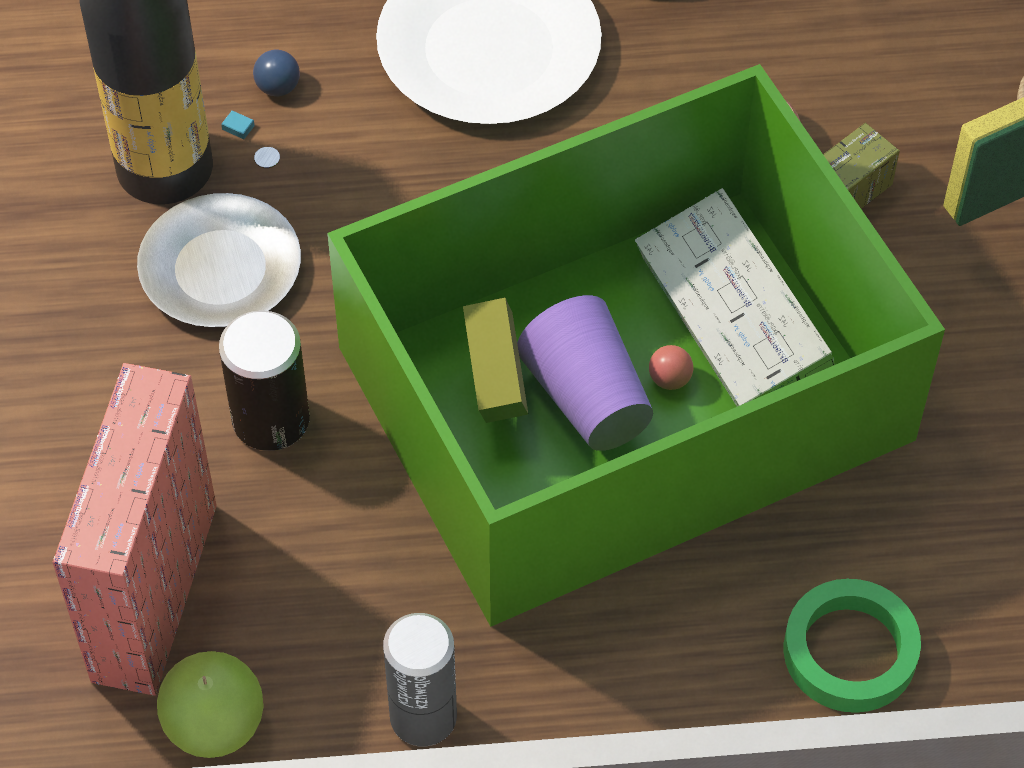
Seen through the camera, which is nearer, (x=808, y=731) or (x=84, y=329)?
(x=808, y=731)

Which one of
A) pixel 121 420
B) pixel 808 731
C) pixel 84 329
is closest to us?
pixel 808 731

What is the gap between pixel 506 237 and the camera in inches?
85.23

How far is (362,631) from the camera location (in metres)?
2.053

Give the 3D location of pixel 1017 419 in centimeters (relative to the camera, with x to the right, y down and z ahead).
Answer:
(43.0, 3.0, 216.1)

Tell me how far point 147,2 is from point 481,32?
41.0cm

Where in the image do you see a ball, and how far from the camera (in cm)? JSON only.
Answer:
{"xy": [276, 73], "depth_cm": 231.3}

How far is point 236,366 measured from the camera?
6.707ft

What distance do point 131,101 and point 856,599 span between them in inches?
29.04

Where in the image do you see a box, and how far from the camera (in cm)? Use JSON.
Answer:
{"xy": [137, 529], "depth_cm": 187.1}

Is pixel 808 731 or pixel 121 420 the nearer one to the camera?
pixel 808 731

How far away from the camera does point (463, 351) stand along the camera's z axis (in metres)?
2.194

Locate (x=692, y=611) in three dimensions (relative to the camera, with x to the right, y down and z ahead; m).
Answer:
(0.147, 0.185, 2.063)

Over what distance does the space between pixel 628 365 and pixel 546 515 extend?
21.3 centimetres

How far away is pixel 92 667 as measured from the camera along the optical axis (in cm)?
200.1

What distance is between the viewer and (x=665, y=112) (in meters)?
2.125

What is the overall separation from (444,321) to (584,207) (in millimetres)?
158

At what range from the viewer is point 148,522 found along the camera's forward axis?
189.6cm

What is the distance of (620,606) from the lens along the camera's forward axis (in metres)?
2.066
